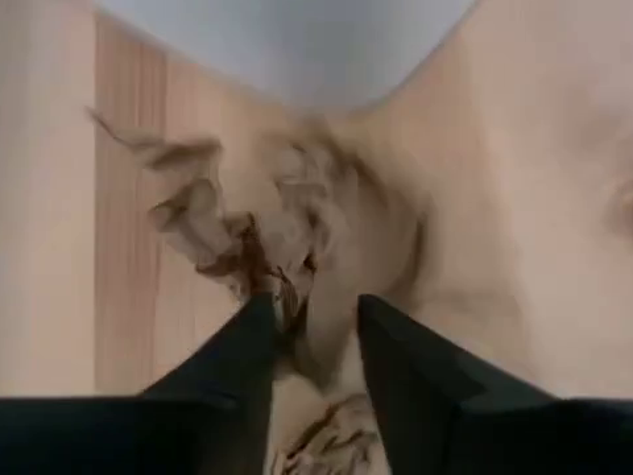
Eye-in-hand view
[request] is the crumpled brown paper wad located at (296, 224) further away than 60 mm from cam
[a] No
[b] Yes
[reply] b
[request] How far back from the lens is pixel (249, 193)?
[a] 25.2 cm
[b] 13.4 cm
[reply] b
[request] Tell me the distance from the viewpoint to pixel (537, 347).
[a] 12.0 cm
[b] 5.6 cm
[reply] a
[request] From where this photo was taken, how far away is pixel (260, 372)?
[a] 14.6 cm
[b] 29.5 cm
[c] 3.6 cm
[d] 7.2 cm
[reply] d
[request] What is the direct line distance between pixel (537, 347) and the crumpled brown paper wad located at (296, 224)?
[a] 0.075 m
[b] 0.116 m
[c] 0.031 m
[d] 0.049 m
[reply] a
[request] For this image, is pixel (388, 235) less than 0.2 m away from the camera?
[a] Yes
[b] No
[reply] a
